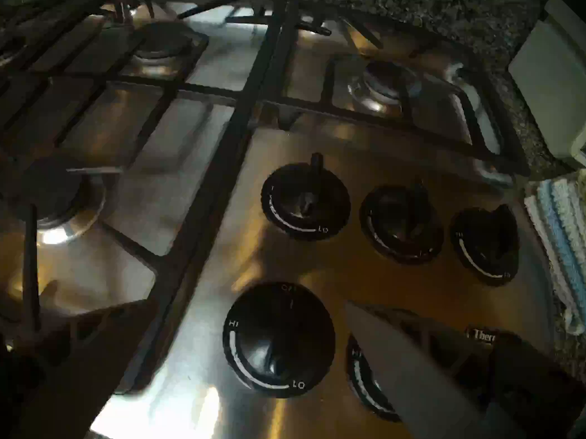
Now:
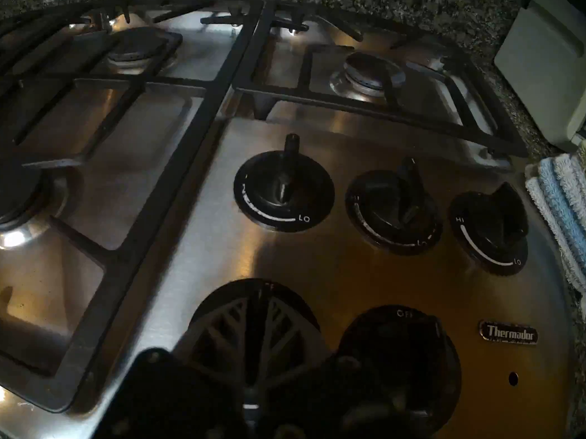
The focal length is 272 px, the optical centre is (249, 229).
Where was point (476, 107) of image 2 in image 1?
[486, 118]
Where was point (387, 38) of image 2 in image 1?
[406, 45]
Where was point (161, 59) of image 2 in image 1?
[190, 62]
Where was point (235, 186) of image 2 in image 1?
[262, 196]
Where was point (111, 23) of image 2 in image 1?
[132, 13]
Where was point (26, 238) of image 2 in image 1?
[68, 237]
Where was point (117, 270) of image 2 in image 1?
[168, 274]
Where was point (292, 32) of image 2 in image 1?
[314, 33]
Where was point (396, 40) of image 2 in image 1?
[414, 48]
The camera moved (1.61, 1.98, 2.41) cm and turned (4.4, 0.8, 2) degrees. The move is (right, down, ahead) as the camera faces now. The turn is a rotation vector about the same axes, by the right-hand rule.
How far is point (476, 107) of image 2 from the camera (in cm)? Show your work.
In image 1: (486, 118)
Lens distortion: too large to triangulate
Estimated depth ≈ 24.9 cm
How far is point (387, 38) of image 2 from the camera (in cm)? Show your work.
In image 1: (406, 45)
Lens distortion: too large to triangulate
Estimated depth ≈ 30.9 cm
